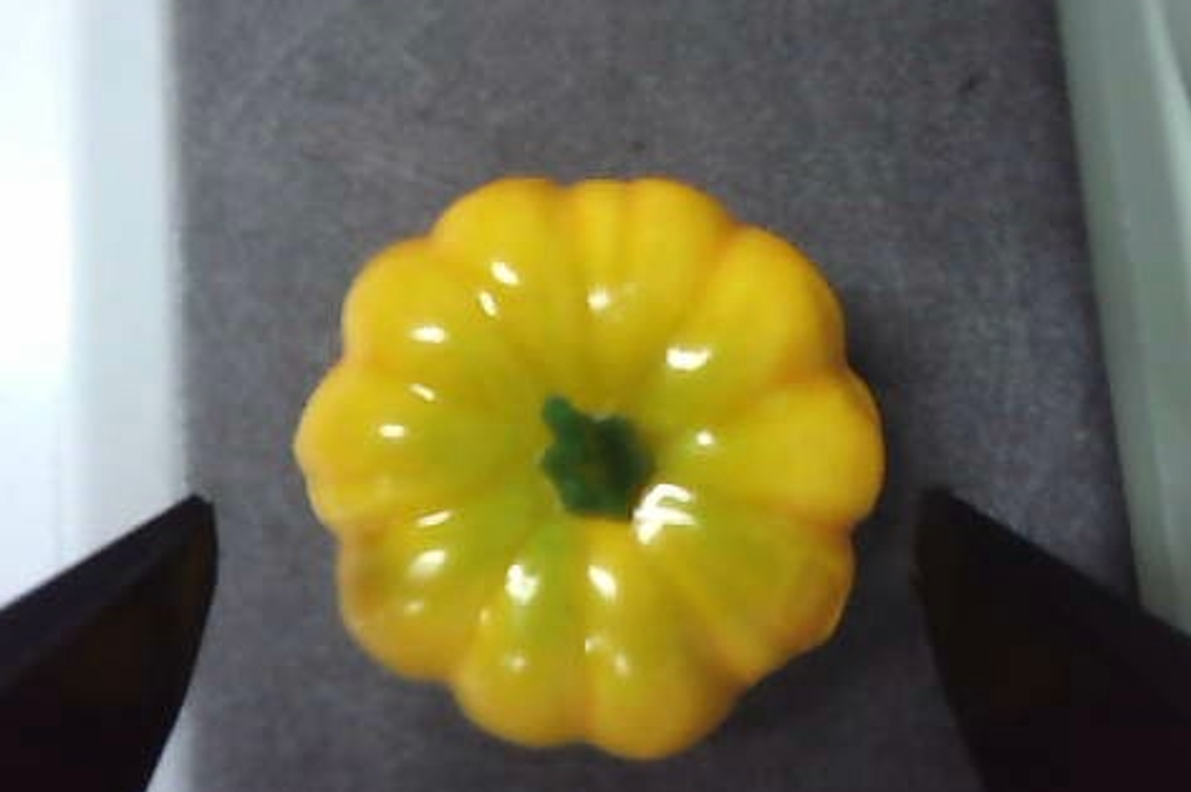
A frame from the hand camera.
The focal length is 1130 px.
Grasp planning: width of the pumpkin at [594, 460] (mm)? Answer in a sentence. The true width of the pumpkin at [594, 460] is 68 mm.
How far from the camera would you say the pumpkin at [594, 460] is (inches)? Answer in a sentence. From the lens, the pumpkin at [594, 460] is about 5.2 in away.
